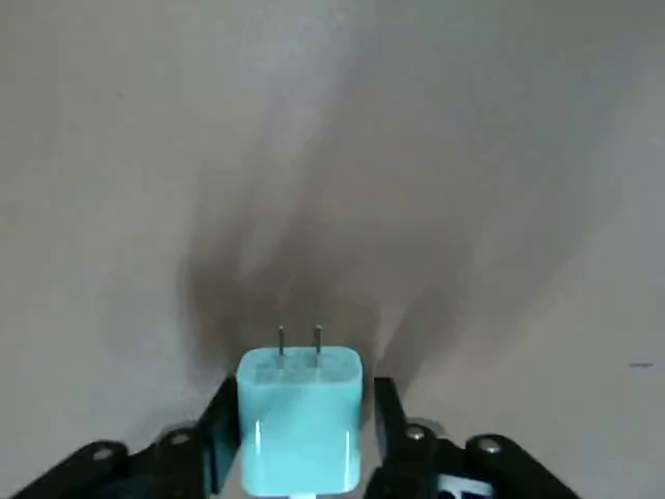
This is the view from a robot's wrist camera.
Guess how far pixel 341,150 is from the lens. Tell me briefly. It's about 13.9 centimetres away.
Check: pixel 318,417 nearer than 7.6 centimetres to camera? Nope
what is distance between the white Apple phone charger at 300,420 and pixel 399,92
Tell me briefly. Around 11.3 centimetres.
